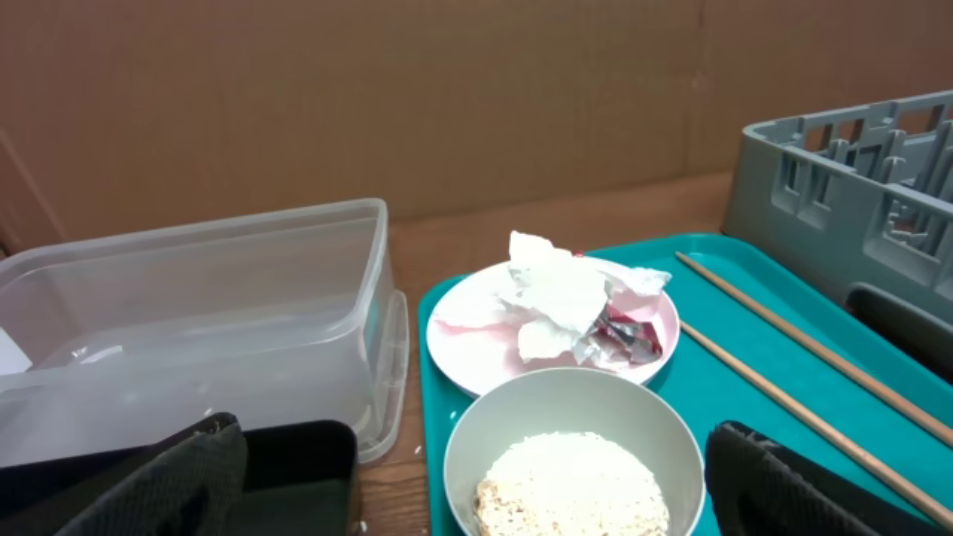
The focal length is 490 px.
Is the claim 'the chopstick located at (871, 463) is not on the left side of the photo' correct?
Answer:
yes
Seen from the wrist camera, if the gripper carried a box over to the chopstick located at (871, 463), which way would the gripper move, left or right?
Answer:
right
